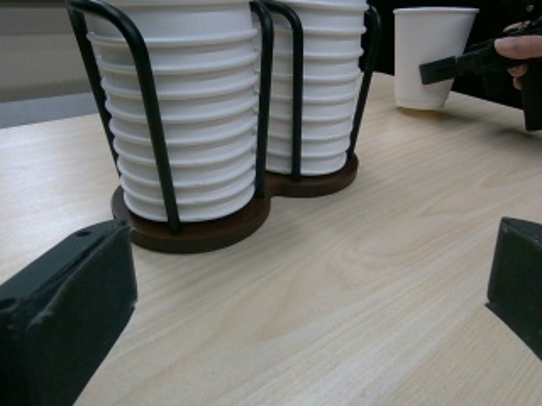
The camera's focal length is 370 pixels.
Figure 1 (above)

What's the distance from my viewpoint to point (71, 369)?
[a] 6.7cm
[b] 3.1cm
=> a
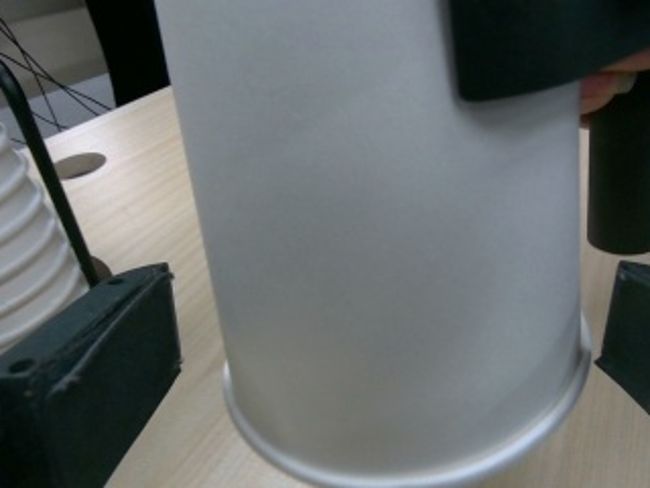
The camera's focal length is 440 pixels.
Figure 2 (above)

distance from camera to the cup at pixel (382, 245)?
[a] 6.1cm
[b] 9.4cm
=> a
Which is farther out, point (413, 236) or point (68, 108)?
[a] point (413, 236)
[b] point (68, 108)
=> b
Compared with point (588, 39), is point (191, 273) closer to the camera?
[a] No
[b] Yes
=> a
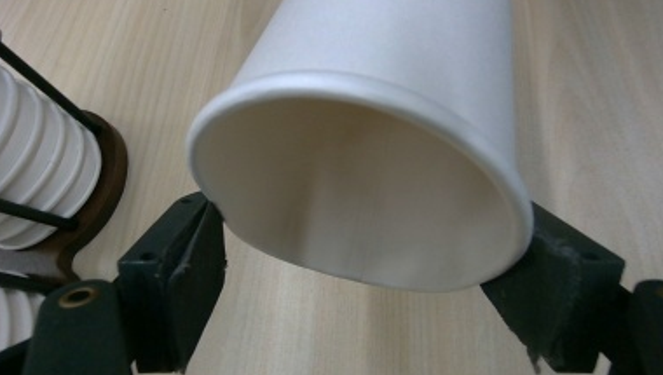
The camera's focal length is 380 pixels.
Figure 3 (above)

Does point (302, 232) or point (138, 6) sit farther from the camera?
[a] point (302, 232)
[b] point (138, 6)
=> b
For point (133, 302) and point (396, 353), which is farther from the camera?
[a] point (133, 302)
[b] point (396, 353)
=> b
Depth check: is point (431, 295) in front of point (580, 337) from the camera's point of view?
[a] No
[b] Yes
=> a
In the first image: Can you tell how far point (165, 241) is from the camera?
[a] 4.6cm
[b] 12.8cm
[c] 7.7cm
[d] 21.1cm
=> d
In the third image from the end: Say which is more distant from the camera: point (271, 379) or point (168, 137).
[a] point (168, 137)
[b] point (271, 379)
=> a
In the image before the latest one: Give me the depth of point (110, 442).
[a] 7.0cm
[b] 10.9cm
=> a
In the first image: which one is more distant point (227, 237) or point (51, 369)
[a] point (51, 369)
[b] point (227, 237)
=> b
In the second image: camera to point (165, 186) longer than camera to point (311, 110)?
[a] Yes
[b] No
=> a
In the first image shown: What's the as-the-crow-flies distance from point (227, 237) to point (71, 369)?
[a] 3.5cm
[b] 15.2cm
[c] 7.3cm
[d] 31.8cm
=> b
